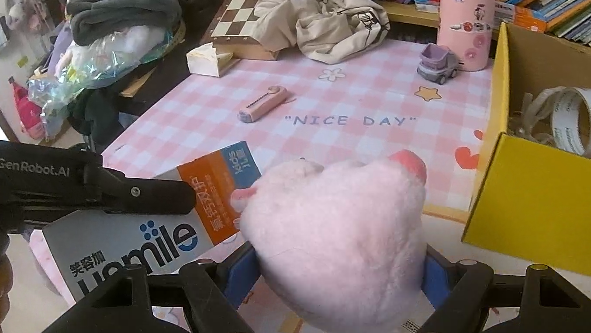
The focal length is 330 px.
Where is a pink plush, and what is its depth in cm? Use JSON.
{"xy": [336, 236], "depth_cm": 10.9}
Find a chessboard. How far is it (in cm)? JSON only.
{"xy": [230, 32], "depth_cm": 49.9}
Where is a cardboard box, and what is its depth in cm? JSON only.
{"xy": [521, 216], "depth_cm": 20.5}
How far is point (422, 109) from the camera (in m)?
0.386
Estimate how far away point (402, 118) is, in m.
0.377
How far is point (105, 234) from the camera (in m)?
0.130
